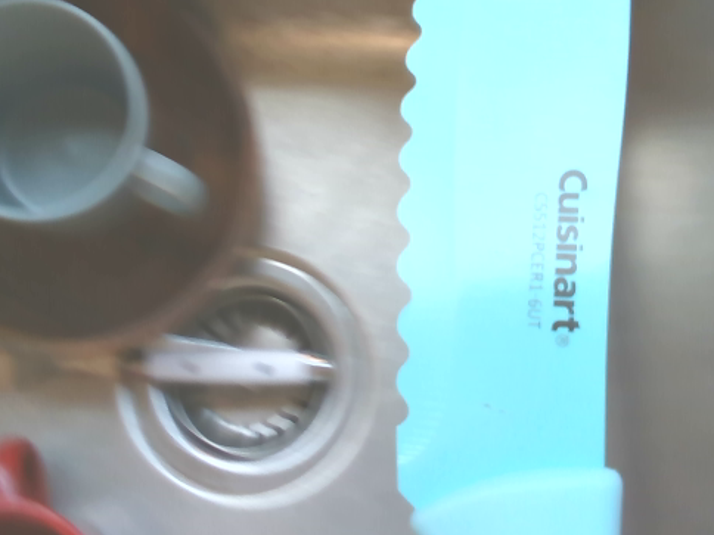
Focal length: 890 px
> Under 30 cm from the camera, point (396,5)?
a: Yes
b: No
b
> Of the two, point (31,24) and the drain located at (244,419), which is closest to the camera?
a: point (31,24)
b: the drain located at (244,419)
a
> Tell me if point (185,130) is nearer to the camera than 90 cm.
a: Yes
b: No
a
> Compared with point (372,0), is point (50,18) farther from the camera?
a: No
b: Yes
a
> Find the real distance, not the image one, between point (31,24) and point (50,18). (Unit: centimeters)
0.9 cm
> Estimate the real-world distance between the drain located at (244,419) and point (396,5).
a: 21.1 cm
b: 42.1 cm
a
